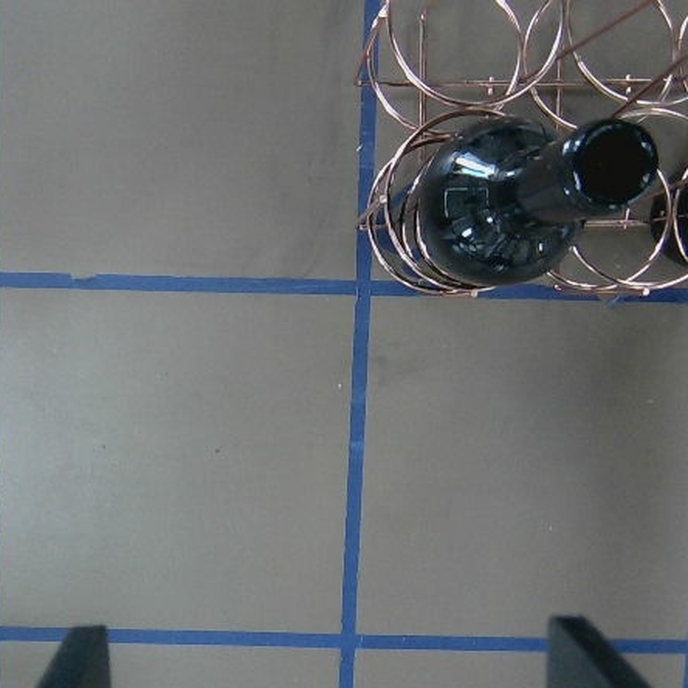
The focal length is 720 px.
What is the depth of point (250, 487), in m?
0.48
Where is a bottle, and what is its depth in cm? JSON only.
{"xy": [505, 194], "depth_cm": 27.4}
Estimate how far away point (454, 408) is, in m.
0.47
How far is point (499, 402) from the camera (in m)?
0.47
